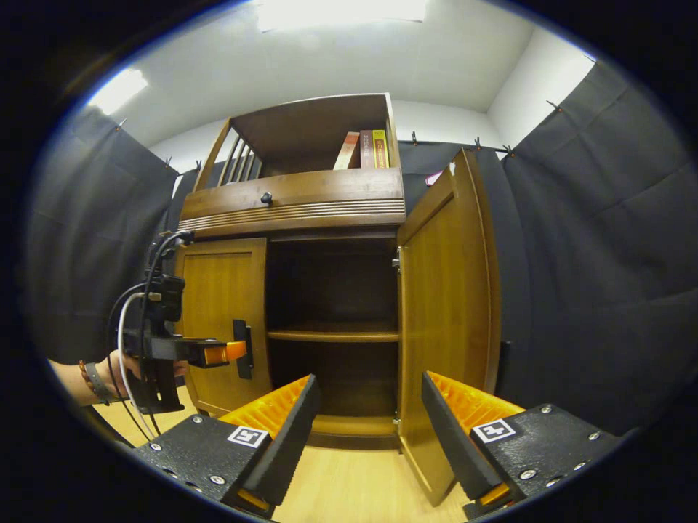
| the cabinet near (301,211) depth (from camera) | 48.2cm. |
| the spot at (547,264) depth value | 81.6cm. |
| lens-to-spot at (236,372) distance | 43.7cm. |
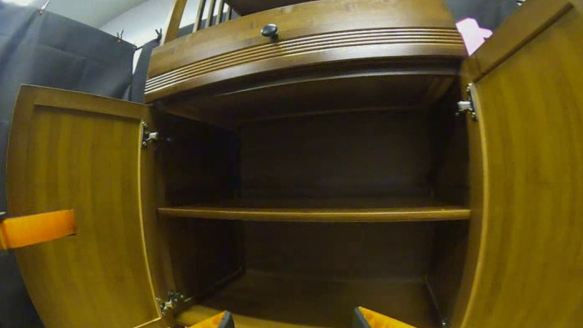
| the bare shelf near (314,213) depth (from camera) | 37.5cm. |
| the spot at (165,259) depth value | 48.7cm. |
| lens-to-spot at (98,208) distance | 36.8cm. |
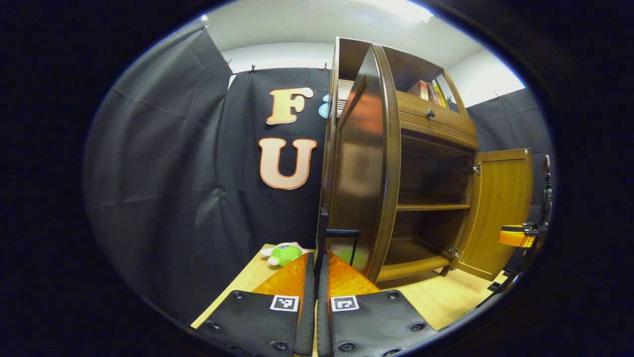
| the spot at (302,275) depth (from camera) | 9.5cm. |
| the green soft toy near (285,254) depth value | 56.9cm. |
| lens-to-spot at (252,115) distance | 87.8cm. |
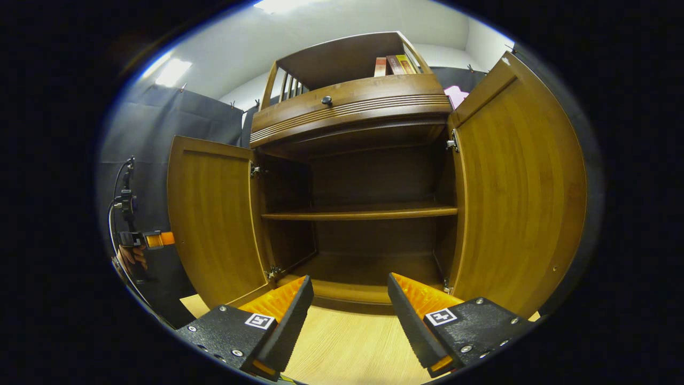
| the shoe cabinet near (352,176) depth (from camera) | 74.5cm. |
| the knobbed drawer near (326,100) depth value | 37.4cm. |
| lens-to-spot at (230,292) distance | 34.9cm. |
